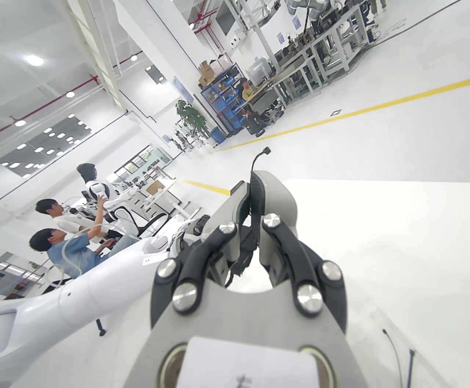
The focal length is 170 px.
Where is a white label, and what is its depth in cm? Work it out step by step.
Pixel: (213, 363)
Edge pixels: (183, 362), (315, 362)
Size in the image = 315 − 183 = 132 px
Actual size ≈ 3.6 cm
Distance from the camera = focal length × actual size / size in the image = 170 × 3.6 / 132 = 4.6 cm
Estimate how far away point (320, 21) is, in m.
2.887
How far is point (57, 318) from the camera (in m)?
0.238
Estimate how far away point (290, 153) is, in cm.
226.9
